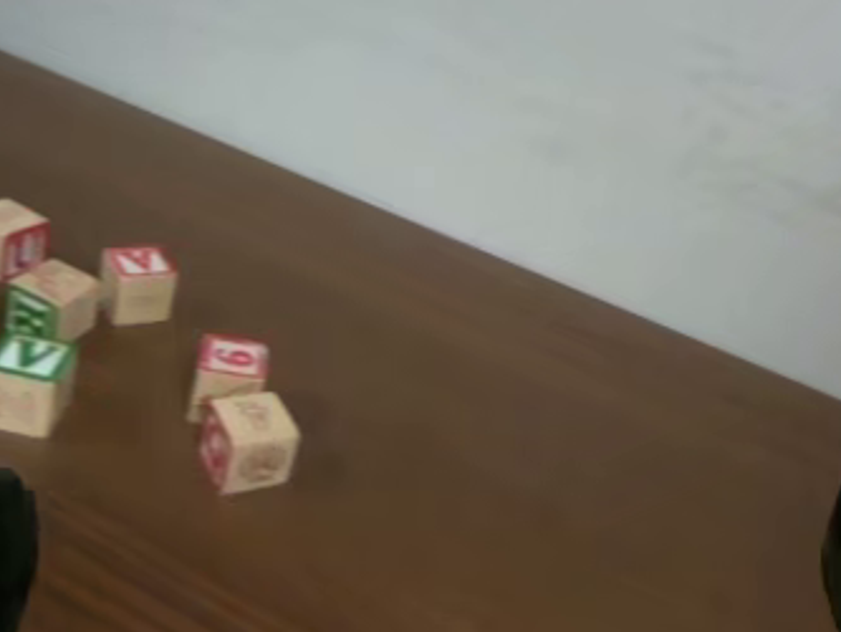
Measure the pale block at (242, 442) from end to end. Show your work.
Physical span ≈ 4.5 cm
Opposite edges: (199, 451), (296, 432)
Span in the image = √((296 − 199)² + (451 − 432)²) = 99 px
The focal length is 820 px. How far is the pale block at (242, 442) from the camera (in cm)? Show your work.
Distance from the camera = focal length × physical span / span in the image = 820 × 4.5 / 99 = 37.3 cm
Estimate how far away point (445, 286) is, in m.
0.589
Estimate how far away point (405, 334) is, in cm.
51.4
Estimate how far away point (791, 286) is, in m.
0.606
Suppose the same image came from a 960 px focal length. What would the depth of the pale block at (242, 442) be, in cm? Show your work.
Distance from the camera = focal length × physical span / span in the image = 960 × 4.5 / 99 = 43.6 cm
